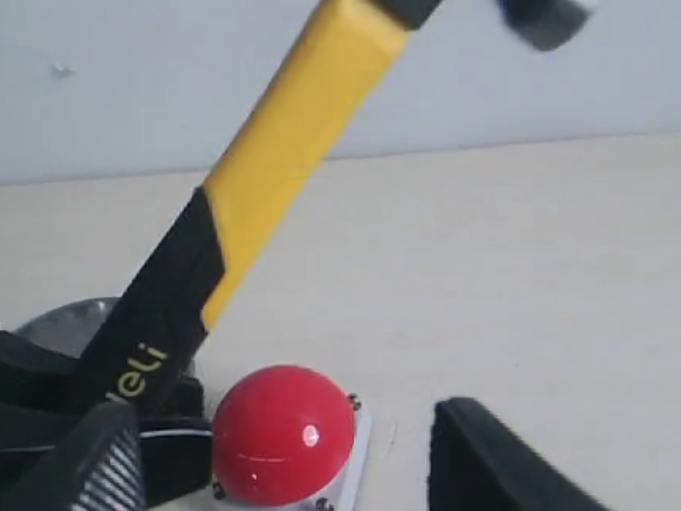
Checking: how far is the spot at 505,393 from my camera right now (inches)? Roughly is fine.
20 in
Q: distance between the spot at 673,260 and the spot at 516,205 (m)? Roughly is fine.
0.12 m
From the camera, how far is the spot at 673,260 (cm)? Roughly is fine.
56 cm
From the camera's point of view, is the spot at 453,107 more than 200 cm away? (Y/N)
N
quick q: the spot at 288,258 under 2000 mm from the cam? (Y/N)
Y
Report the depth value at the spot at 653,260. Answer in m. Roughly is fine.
0.57 m
